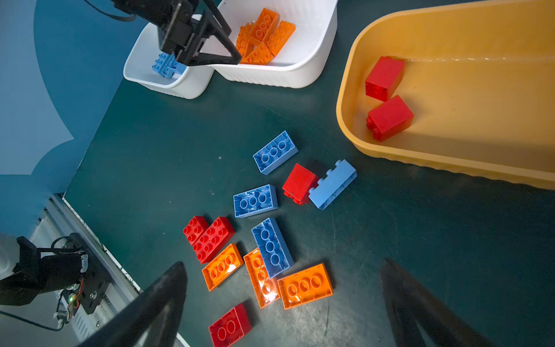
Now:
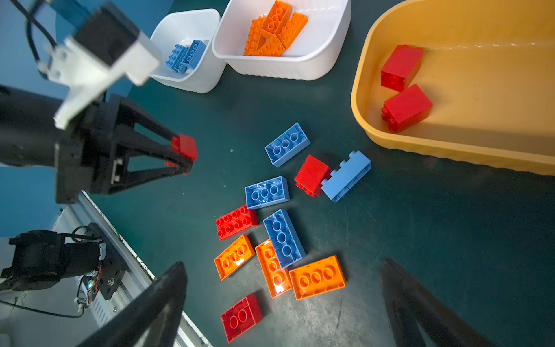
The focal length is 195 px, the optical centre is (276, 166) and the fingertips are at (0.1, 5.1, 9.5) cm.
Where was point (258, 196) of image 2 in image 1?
[247, 204]
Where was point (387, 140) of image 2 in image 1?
[371, 150]
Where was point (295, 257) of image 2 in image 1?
[283, 266]
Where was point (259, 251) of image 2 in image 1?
[247, 260]
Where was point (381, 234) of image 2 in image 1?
[367, 241]
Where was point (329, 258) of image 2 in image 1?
[317, 266]
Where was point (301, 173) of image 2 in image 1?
[289, 181]
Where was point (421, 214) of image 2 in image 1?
[404, 221]
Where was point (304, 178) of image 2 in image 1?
[292, 186]
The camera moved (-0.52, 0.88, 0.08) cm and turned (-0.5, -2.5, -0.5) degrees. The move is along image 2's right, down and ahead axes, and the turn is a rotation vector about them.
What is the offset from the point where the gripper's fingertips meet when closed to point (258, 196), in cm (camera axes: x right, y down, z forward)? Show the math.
In image 1: (247, 204)
Lens distortion: small
With the camera's turn undone = (247, 204) rotated by (0.5, 2.5, 0.5) degrees = (255, 202)
Shift in y = 202 - 196 = 6 px, too small to triangulate
Estimated depth ≈ 29.9 cm
Right of the camera ≈ -2.6 cm
Down from the camera ≈ 4.2 cm
Offset = (right, down, depth) - fingertips = (-2.6, 4.2, 29.9) - (0.1, 5.1, 9.5) = (-2.7, -0.9, 20.4) cm
Is that point where the fingertips would close? no
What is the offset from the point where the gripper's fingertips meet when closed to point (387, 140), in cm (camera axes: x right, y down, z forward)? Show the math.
In image 1: (371, 150)
Lens distortion: small
With the camera's turn undone = (371, 150) rotated by (0.5, 2.5, 0.5) degrees = (382, 149)
Shift in y = 149 - 140 = 9 px, too small to triangulate
Estimated depth ≈ 21.1 cm
Right of the camera = (x - centre x) × depth / focal length = (387 - 276) × 21.1 / 195 = 12.0 cm
Down from the camera = (y - centre y) × depth / focal length = (140 - 166) × 21.1 / 195 = -2.8 cm
Offset = (right, down, depth) - fingertips = (12.0, -2.8, 21.1) - (0.1, 5.1, 9.5) = (11.9, -7.9, 11.6) cm
Is that point where the fingertips would close? no
